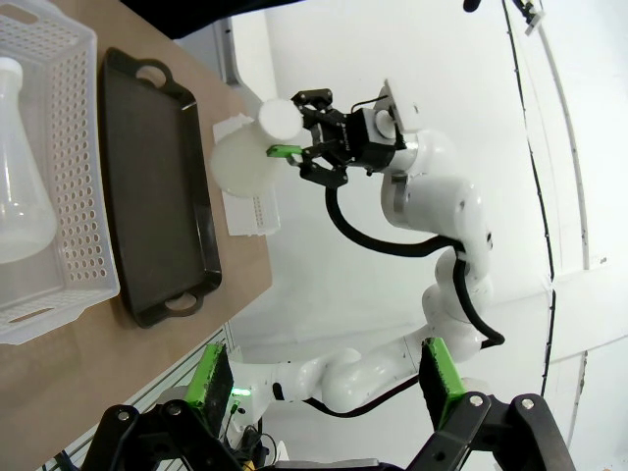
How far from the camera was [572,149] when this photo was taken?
1.506m

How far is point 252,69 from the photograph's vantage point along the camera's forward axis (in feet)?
3.833

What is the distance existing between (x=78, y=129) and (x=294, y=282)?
1.615 metres

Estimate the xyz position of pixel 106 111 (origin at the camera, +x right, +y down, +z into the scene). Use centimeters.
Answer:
(-27.0, -16.8, 39.0)

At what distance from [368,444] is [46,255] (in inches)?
82.41

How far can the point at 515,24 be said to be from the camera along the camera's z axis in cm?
143.4

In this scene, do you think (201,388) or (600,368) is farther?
(600,368)

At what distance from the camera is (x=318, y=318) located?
6.267 feet

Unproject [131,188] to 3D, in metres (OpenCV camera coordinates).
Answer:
(-0.259, -0.073, 0.460)

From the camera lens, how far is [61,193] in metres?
0.303

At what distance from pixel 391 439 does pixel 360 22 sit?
2.291 m

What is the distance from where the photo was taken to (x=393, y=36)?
59.53 inches

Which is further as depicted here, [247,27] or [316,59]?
[316,59]

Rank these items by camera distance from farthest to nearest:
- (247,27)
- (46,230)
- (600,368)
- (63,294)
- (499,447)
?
(600,368) > (247,27) > (63,294) > (46,230) > (499,447)

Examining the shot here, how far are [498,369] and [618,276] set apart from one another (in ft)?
3.080

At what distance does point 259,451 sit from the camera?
105.7 centimetres

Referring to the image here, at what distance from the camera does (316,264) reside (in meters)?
1.840
